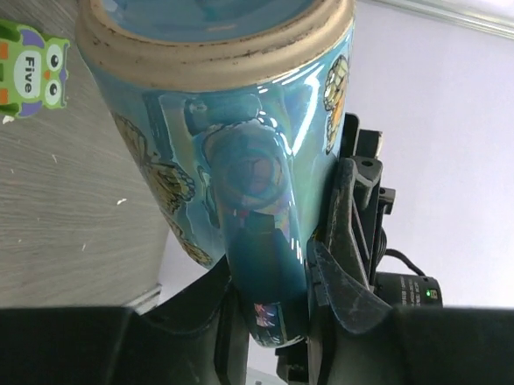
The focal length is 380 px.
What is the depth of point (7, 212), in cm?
26.8
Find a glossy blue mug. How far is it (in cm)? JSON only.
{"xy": [218, 65], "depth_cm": 8.8}
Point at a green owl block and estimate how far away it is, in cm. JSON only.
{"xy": [15, 79], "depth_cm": 22.0}
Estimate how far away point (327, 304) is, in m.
0.09
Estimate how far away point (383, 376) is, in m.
0.04
